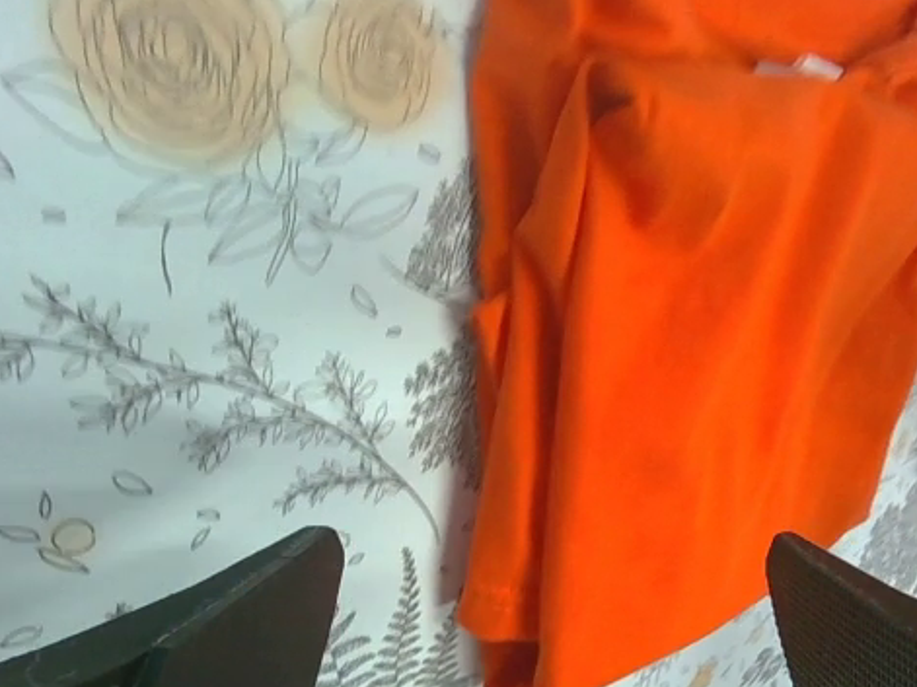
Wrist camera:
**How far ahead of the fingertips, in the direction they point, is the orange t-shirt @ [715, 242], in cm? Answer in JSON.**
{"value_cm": 9.6}

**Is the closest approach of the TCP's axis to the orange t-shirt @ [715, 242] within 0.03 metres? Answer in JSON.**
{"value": false}

